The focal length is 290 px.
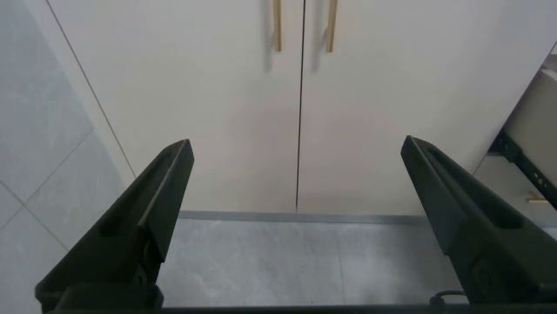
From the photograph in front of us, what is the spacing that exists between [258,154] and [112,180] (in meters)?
0.347

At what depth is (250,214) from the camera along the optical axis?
85.5 centimetres

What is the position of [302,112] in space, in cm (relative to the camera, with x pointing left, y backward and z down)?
(-4.9, -53.6, -9.0)

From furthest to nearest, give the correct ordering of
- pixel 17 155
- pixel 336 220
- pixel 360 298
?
pixel 336 220
pixel 360 298
pixel 17 155

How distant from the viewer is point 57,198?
0.505m

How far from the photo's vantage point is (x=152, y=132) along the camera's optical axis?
0.581 m

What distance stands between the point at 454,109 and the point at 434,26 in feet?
0.566

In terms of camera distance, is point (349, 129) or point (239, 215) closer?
point (349, 129)

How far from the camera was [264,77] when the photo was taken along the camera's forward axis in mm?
488

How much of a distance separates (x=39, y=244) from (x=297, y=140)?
49.2 centimetres

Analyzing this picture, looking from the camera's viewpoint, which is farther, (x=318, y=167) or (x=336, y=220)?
(x=336, y=220)

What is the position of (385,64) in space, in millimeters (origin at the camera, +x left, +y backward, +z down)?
(-179, -466, -157)

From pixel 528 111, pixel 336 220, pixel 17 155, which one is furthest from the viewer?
pixel 336 220

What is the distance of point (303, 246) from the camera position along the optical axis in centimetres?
80.6

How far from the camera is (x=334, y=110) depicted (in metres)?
0.530

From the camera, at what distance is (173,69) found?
1.588 ft

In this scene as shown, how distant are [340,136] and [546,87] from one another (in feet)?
1.149

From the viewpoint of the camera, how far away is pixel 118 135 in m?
0.592

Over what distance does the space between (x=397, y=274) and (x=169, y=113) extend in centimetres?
68.0

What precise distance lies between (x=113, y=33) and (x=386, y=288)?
2.610 feet

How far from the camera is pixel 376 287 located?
28.01 inches

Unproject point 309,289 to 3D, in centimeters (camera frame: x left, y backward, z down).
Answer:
(-8.3, -71.1, 32.6)

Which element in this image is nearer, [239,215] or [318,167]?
[318,167]
